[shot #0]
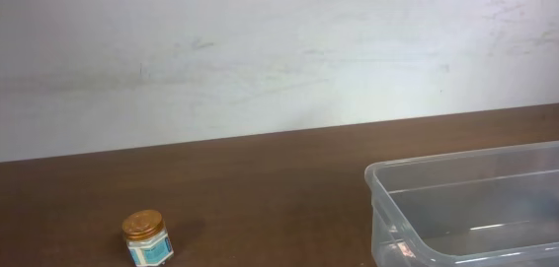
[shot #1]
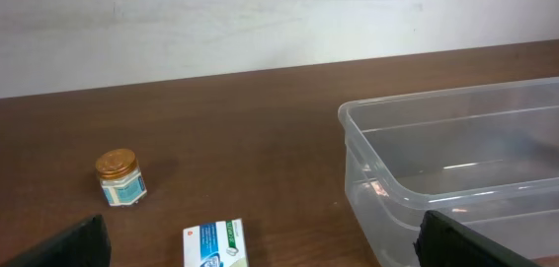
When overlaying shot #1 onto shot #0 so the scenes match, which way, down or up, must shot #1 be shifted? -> Down
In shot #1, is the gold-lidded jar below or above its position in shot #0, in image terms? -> Above
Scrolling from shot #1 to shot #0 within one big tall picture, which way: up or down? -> Up
